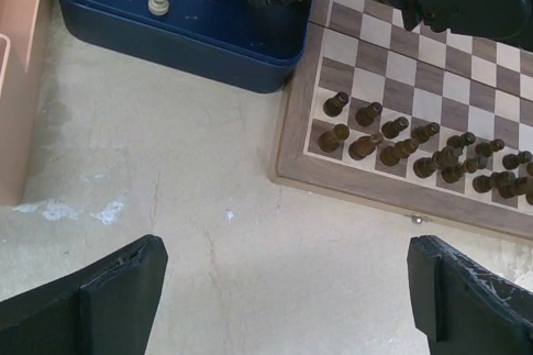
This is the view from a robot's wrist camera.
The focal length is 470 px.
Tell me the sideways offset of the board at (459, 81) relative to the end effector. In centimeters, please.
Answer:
right by 14.8
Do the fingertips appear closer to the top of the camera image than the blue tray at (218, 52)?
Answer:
no
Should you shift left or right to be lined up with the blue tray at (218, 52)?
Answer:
left
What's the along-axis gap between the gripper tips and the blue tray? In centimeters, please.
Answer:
22.2
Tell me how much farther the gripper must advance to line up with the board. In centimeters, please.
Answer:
29.1
